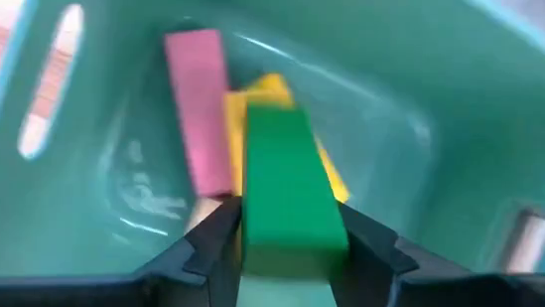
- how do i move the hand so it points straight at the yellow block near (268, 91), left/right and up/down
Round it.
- Left: 0 cm, up: 3 cm
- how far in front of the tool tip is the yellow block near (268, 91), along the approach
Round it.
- 5 cm
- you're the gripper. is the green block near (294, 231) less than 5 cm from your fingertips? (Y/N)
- Y
